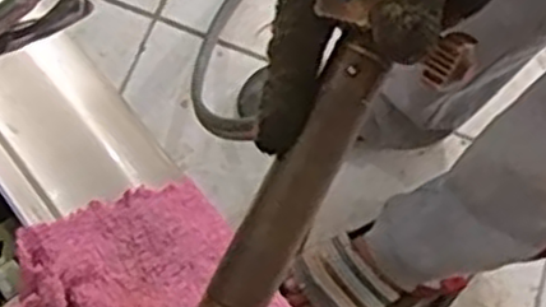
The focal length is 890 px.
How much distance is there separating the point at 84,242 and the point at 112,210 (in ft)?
0.091

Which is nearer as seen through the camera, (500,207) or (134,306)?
(134,306)

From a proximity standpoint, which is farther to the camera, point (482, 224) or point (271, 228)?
point (482, 224)

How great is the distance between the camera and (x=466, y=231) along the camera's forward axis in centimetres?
100.6

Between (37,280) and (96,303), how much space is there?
0.038 m

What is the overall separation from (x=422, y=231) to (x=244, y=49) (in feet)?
1.283

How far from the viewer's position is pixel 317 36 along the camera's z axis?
37.5cm

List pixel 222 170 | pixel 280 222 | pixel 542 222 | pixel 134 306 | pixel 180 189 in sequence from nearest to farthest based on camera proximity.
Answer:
pixel 280 222
pixel 134 306
pixel 180 189
pixel 542 222
pixel 222 170

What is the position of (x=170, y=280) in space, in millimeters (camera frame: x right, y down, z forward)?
(-59, 73, 512)

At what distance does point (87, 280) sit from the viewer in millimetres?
486

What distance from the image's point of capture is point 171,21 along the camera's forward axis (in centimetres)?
129.3

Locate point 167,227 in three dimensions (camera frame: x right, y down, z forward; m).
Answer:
(-0.063, 0.044, 0.530)

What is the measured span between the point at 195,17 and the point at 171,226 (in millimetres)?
810

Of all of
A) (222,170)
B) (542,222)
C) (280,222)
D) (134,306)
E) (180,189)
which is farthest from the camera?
(222,170)

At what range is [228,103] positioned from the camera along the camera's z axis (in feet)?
4.125

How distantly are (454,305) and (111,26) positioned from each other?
606mm

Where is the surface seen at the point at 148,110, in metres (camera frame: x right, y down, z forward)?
(-0.174, -0.061, 1.237)

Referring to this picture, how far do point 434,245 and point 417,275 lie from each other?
5.6cm

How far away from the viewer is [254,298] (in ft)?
1.238

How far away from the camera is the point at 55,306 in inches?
18.28

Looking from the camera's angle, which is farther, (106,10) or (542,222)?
(106,10)

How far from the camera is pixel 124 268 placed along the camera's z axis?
506mm

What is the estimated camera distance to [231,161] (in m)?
1.240
